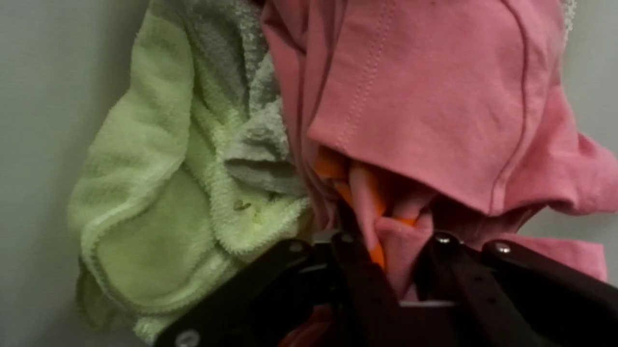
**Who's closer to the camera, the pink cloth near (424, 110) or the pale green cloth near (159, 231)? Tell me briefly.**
That's the pink cloth.

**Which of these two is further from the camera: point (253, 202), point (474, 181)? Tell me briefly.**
That would be point (253, 202).

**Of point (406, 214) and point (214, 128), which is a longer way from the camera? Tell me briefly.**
The farther one is point (214, 128).

